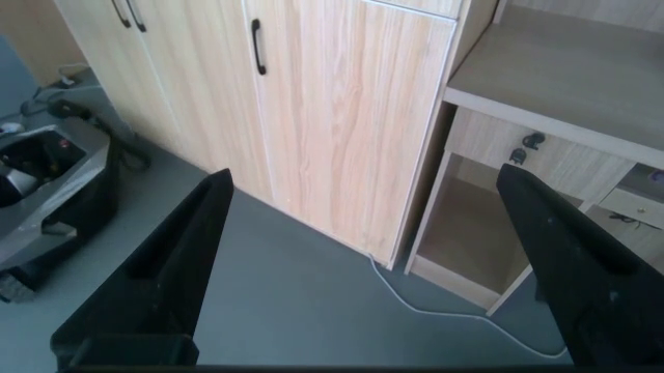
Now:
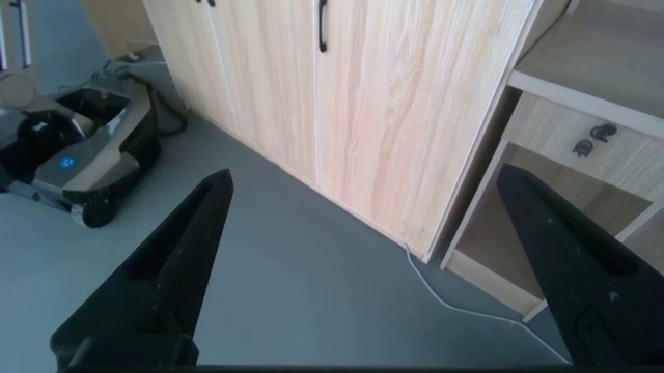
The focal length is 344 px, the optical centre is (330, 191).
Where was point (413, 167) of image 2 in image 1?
[366, 181]
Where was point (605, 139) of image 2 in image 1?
[535, 147]
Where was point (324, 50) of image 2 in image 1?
[263, 73]
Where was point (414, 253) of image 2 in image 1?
[378, 261]
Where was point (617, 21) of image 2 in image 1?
[538, 29]
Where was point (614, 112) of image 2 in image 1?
[541, 122]
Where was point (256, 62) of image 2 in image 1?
[197, 87]
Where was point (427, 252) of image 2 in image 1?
[390, 259]
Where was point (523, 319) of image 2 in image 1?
[486, 313]
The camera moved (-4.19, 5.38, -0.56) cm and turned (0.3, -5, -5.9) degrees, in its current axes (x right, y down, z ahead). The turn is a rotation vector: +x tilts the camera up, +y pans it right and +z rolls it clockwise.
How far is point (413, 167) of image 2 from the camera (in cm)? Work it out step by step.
Same point in image 1: (366, 181)
Lens distortion: small
With the camera's turn undone = (366, 181) rotated by (-0.3, 5, 5.9) degrees = (397, 188)
Parallax in y = 188 − 167 = 21 px
Pixels from centre = 188 − 191 = -3 px
Depth = (focal length × move down − pixels from centre × move ahead) / parallax = (344 × 5.38 − (-3) × (-0.56)) / 21 = (1850.72 − 1.68) / 21 = 1849.04 / 21 = 88.0 cm
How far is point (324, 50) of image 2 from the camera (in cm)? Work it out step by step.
Same point in image 1: (263, 73)
Lens distortion: small
With the camera's turn undone = (263, 73) rotated by (-0.3, 5, 5.9) degrees = (306, 72)
Parallax in y = 72 − 50 = 22 px
Pixels from centre = 72 − 191 = -119 px
Depth = (focal length × move down − pixels from centre × move ahead) / parallax = (344 × 5.38 − (-119) × (-0.56)) / 22 = (1850.72 − 66.64) / 22 = 1784.08 / 22 = 81.1 cm
